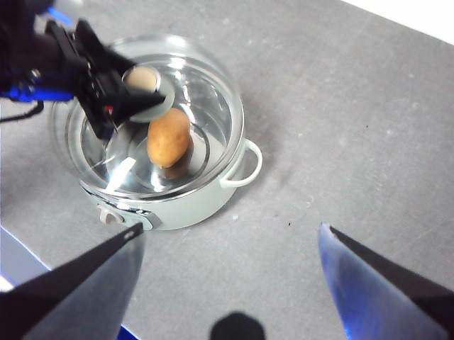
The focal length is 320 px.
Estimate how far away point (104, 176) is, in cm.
42.1
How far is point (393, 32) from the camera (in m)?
0.682
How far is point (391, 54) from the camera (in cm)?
65.3
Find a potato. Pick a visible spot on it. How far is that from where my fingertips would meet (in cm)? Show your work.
Where the fingertips would meet: pixel (232, 230), depth ≈ 13.4 cm
Potato: pixel (169, 138), depth ≈ 44.9 cm
Forward = object depth - fingertip depth = 44.9 - 13.4 = 31.5 cm
Right of the fingertips ≈ -8.9 cm
Down from the fingertips ≈ -6.9 cm
Straight-line distance = sqrt(forward^2 + right^2 + down^2) = sqrt(31.5^2 + (-8.9)^2 + (-6.9)^2) = 33.5 cm
